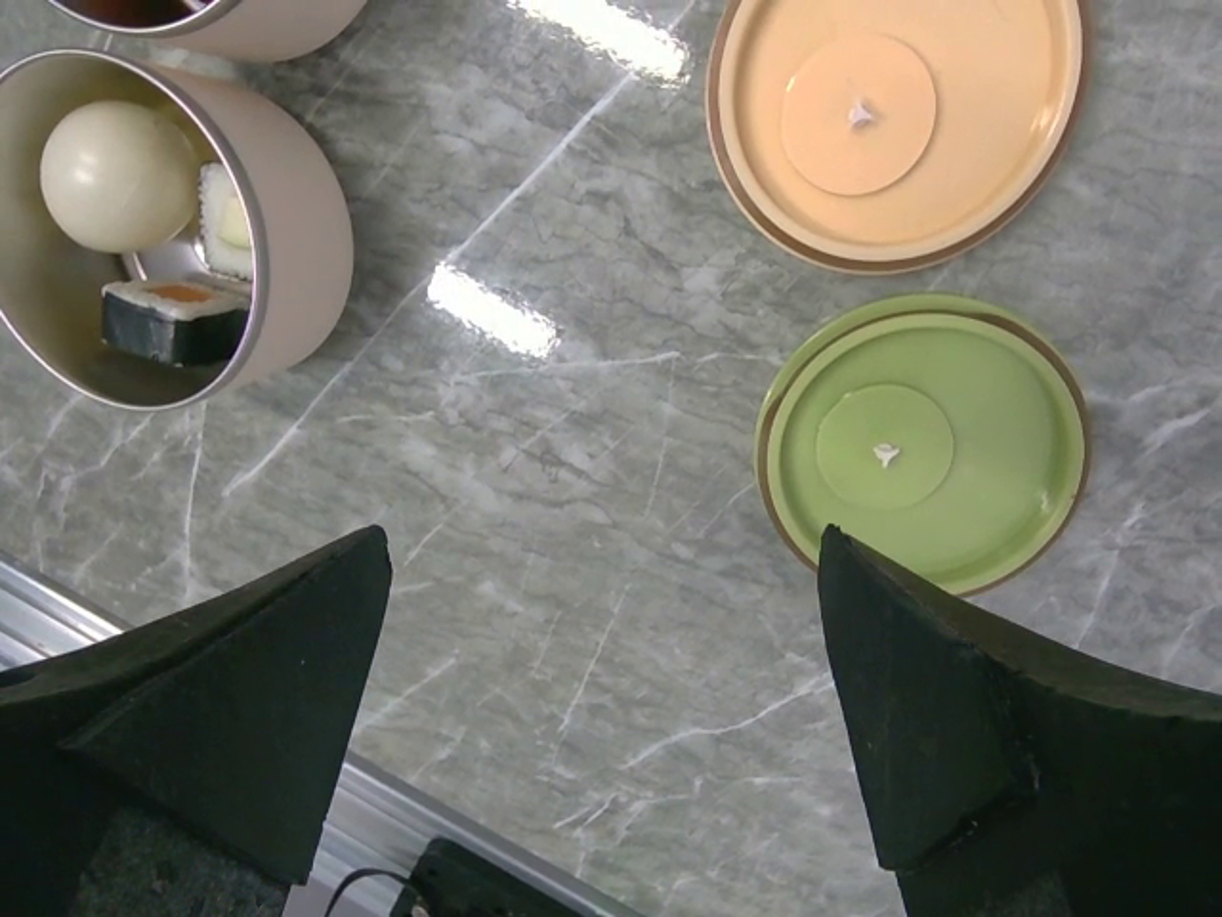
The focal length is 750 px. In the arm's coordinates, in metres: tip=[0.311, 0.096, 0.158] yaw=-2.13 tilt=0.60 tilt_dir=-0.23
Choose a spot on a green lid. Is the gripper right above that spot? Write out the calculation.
Green lid: at (927, 430)
Going straight down, the gripper lands at: (699, 387)
Error right in the picture ≈ 0.082 m
Error up in the picture ≈ -0.010 m
Picture right, in the arm's axes = (cos(yaw), sin(yaw)) = (cos(-2.13), sin(-2.13)) = (-0.531, -0.848)
Picture up, in the arm's axes = (-sin(yaw), cos(yaw)) = (0.848, -0.531)
Move = error right × picture right + error up × picture up = 0.082 × (-0.531, -0.848) + (-0.010) × (0.848, -0.531) = (-0.052, -0.064) m
Goal = tip + move = (0.311, 0.096) + (-0.052, -0.064) = (0.259, 0.032) m
Length of the move = √((-0.052)² + (-0.064)²) = 0.082 m
Lined up (within 0.02 m)? 0.082 ≥ 0.02, so no
